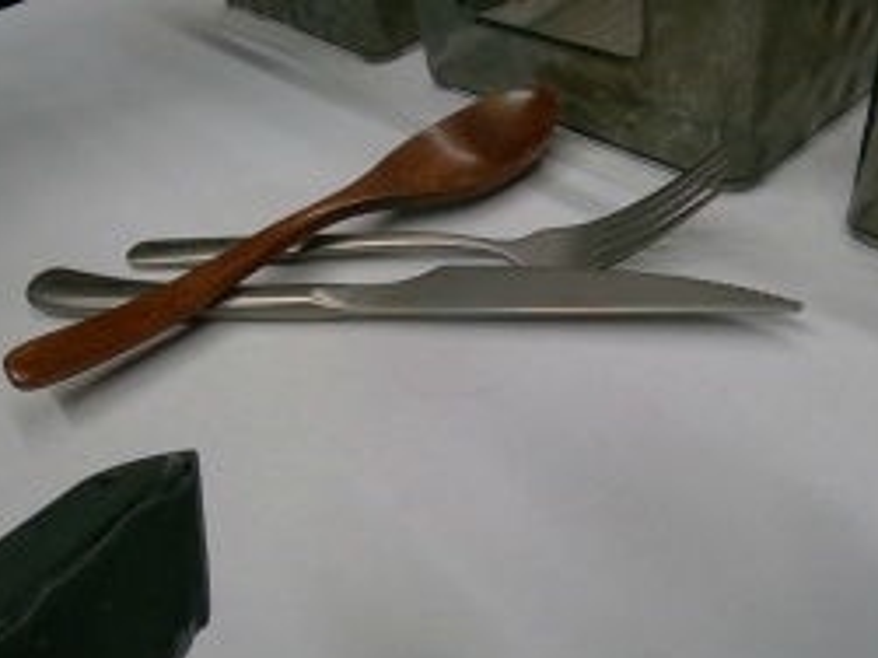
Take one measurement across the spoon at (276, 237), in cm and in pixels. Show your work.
Real span ≈ 17.2 cm
Edge pixels: (4, 358), (554, 115)
Span in the image = sqrt((554 - 4)^2 + (358 - 115)^2) = 601 px
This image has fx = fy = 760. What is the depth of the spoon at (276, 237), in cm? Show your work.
Distance from the camera = focal length * real span / span in the image = 760 * 17.2 / 601 = 21.8 cm
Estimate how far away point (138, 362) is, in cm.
21.6
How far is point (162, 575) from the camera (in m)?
0.070
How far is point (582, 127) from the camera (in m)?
0.252
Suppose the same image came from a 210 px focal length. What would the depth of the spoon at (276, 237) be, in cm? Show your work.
Distance from the camera = focal length * real span / span in the image = 210 * 17.2 / 601 = 6.0 cm
